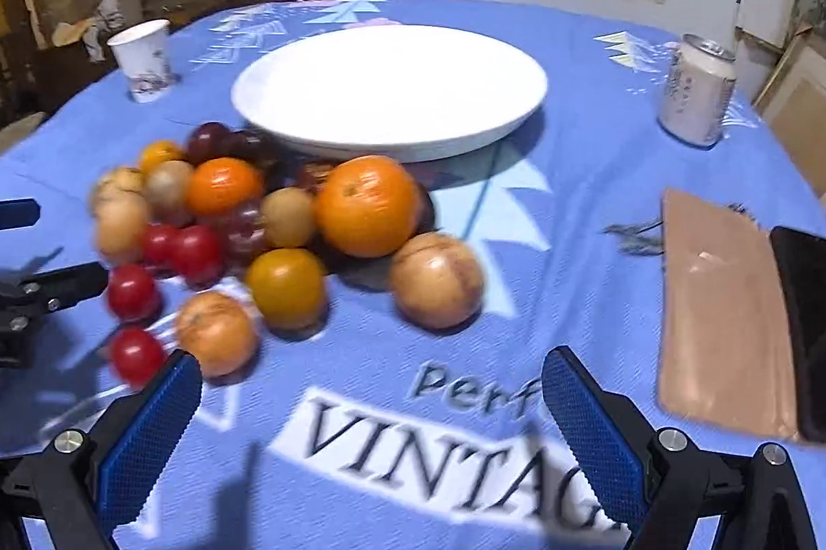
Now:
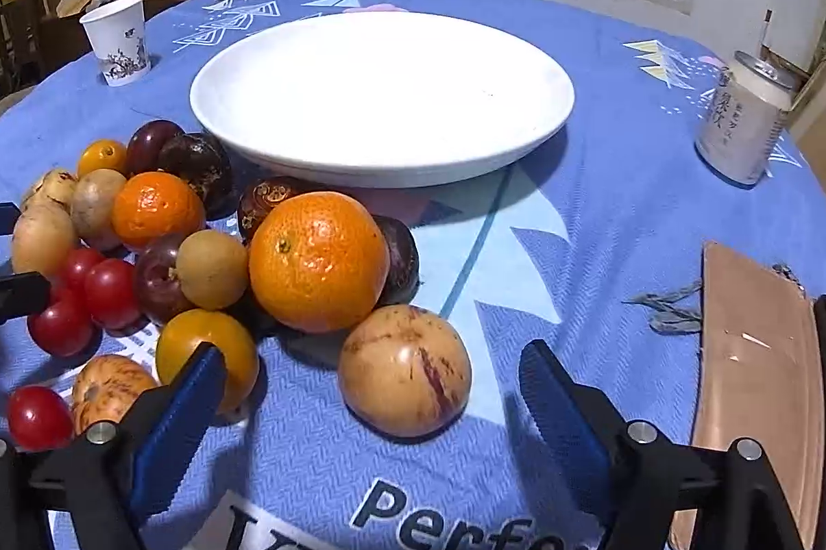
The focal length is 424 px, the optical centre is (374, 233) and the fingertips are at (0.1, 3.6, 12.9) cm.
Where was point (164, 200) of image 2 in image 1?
[236, 177]
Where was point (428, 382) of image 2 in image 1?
[457, 277]
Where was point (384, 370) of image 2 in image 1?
[426, 271]
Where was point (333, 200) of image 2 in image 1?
[379, 160]
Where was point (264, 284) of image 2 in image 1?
[335, 220]
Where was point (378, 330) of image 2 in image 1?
[417, 245]
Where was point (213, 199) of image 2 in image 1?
[269, 179]
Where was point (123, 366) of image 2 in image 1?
[221, 296]
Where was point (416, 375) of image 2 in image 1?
[448, 271]
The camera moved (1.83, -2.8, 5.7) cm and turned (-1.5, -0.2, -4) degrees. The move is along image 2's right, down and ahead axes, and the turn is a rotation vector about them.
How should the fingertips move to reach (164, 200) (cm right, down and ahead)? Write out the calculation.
Same point in image 1: (236, 177)
Lens distortion: too large to triangulate
Estimated depth ≈ 17.0 cm
Right of the camera ≈ -9.2 cm
Down from the camera ≈ -1.5 cm
Offset = (right, down, depth) - fingertips = (-9.2, -1.5, 17.0) - (0.1, 3.6, 12.9) = (-9.3, -5.1, 4.1) cm
Is that point where the fingertips would close? no
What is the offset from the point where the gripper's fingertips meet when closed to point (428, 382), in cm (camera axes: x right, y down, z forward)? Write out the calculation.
Same point in image 1: (457, 277)
Lens distortion: small
Corrected for the turn = (457, 277) rotated by (1.5, 0.2, 4) degrees = (455, 272)
Parallax in y = 272 - 382 = -110 px
Pixels from centre = 272 - 233 = 39 px
Depth = (focal length · move down - pixels from centre · move ahead) / parallax = (424 · (-2.8) - 39 · 5.7) / (-110) = (-1187.2 - 222.3) / (-110) = -1409.5 / (-110) = 12.8 cm
Right of the camera ≈ 1.7 cm
Down from the camera ≈ 4.7 cm
Offset = (right, down, depth) - fingertips = (1.7, 4.7, 12.8) - (0.1, 3.6, 12.9) = (1.6, 1.1, -0.1) cm
Is that point where the fingertips would close? maybe
